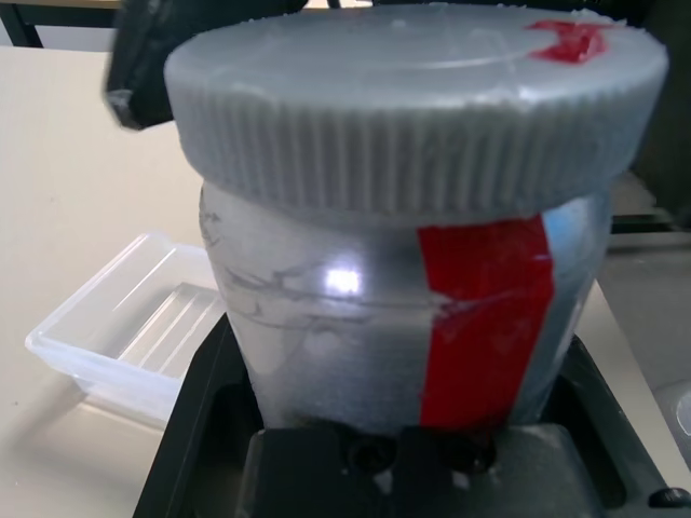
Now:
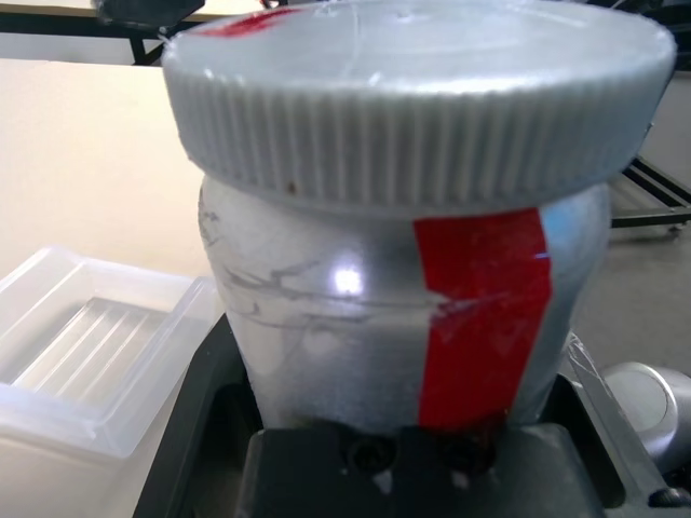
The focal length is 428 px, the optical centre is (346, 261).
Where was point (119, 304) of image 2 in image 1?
[206, 290]
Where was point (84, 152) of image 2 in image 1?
[167, 144]
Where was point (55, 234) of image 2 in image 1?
[145, 222]
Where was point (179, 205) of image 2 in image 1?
hidden
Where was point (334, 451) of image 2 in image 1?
on the gripper
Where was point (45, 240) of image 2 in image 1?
[137, 226]
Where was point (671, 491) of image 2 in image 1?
on the gripper
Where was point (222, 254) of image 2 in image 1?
on the gripper
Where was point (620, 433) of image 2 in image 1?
on the gripper
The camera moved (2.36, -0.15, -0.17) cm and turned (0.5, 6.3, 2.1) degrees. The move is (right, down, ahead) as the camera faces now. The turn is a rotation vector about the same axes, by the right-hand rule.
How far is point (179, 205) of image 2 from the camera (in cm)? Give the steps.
Same point in image 1: hidden, so can't triangulate
Estimated depth ≈ 36.8 cm
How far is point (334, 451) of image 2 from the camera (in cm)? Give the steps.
Same point in image 1: it moves with the camera, so can't triangulate
Estimated depth ≈ 6.2 cm
